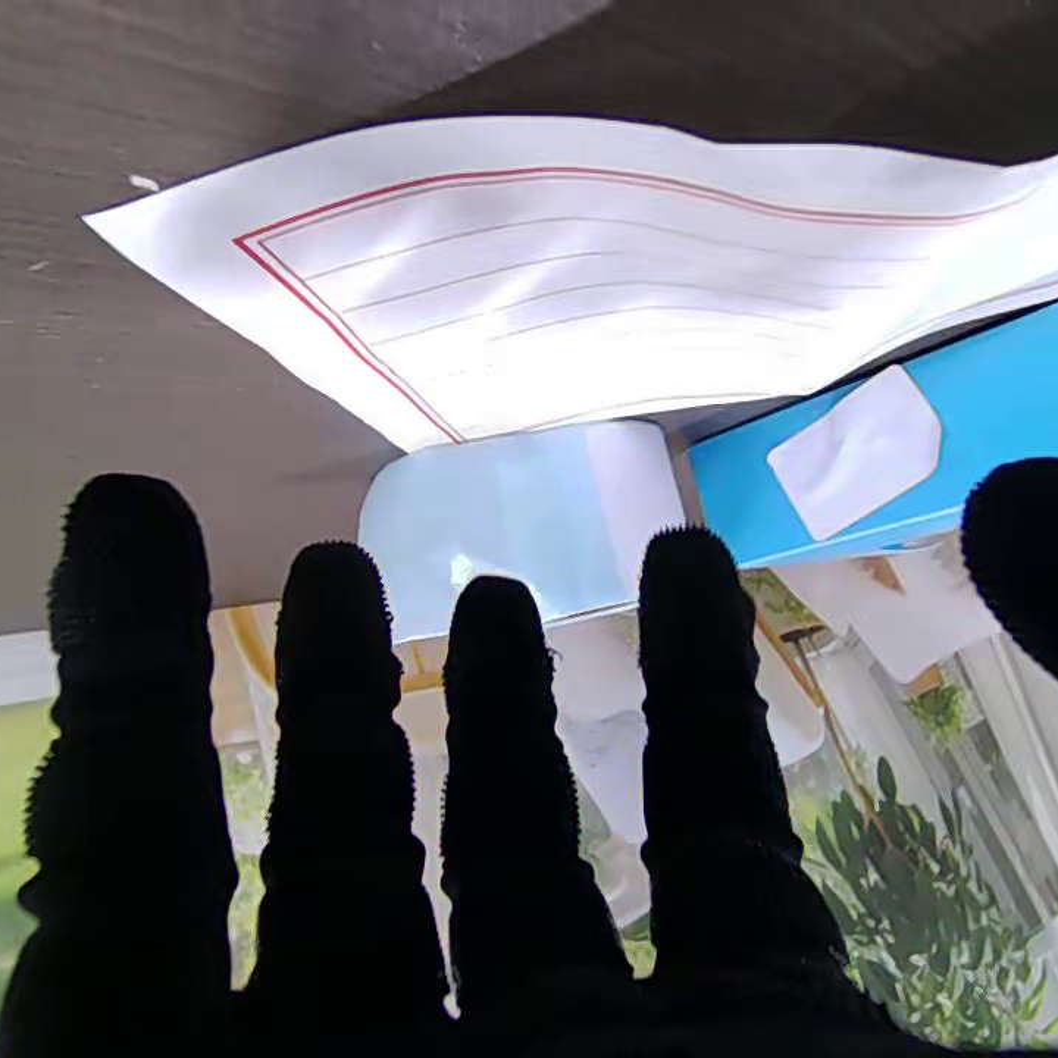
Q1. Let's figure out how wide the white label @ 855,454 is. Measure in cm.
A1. 4.1

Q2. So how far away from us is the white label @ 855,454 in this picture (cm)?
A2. 29.7

